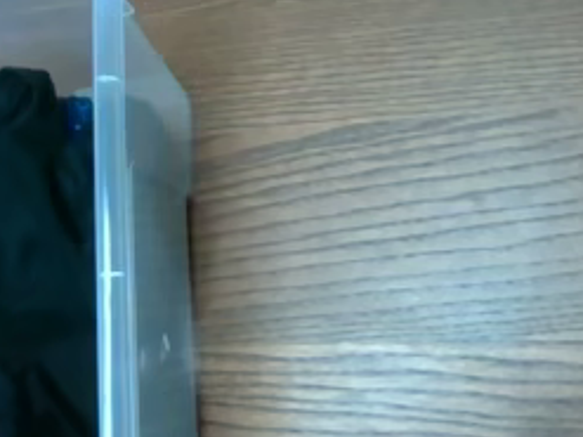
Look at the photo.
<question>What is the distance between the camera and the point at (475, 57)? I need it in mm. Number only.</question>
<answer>419</answer>
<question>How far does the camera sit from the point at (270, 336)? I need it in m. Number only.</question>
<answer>0.416</answer>
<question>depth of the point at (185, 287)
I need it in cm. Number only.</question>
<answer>41.3</answer>
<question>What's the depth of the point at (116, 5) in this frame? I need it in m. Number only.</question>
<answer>0.325</answer>
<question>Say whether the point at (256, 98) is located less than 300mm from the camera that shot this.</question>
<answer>No.</answer>
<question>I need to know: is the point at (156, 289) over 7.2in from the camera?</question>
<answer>Yes.</answer>
